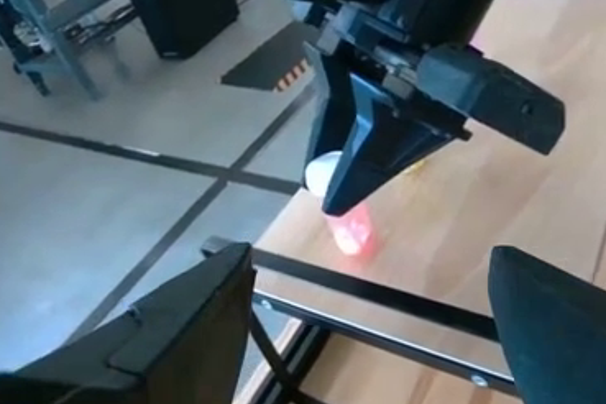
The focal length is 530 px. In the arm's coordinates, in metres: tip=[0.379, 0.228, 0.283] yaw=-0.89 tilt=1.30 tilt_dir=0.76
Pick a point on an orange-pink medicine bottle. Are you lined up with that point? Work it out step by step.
Orange-pink medicine bottle: at (350, 225)
Going straight down, the gripper lands: below the image
Offset right in the image ≈ -0.036 m
Offset up in the image ≈ 0.154 m
Image right, in the arm's axes = (cos(yaw), sin(yaw)) = (cos(-0.89), sin(-0.89)) = (0.629, -0.777)
Image up, in the arm's axes = (-sin(yaw), cos(yaw)) = (0.777, 0.629)
Move = offset right * image right + offset up * image up = -0.036 * (0.629, -0.777) + 0.154 * (0.777, 0.629) = (0.097, 0.125) m
New position = tip + move = (0.379, 0.228) + (0.097, 0.125) = (0.476, 0.353) m
Length of the move = sqrt(0.097^2 + 0.125^2) = 0.158 m
Lined up (within 0.02 m)? 0.158 >= 0.02, so no
